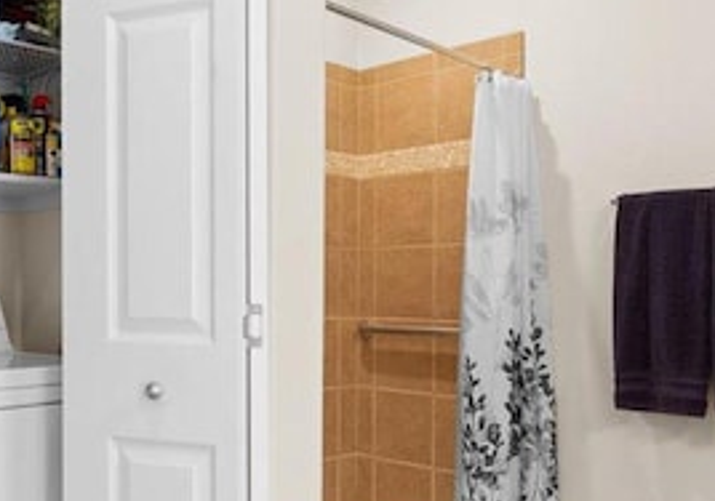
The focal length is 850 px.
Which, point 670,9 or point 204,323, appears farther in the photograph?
point 670,9

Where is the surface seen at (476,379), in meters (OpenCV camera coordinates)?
(0.39, 0.44, 2.90)

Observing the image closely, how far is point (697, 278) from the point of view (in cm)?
265

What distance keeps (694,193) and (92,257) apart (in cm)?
188

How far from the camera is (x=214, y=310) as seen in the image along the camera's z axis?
4.66 feet

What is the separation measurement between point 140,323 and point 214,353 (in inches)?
6.6

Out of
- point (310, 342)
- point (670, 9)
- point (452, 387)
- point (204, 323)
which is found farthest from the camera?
point (452, 387)

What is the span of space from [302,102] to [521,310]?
137 cm

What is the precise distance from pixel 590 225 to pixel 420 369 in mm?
909

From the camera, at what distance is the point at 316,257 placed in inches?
72.8

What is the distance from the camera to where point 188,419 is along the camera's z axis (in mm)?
1432

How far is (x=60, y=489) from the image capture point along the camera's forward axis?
1.65 metres

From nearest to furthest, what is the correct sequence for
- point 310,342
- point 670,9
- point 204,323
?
point 204,323
point 310,342
point 670,9

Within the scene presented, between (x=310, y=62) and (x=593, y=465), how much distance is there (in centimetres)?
180

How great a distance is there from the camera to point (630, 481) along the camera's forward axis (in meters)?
2.84

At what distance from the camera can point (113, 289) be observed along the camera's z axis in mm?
1508

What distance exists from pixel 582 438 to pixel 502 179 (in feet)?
3.02

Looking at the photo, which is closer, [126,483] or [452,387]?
[126,483]

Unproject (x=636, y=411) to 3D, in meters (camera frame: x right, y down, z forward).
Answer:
(0.88, 0.53, 2.82)

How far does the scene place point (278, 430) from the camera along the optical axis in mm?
1719

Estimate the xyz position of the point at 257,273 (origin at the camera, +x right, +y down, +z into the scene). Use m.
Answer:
(-0.17, 0.04, 1.42)

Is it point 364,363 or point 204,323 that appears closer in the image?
point 204,323

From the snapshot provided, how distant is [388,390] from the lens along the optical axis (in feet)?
11.7
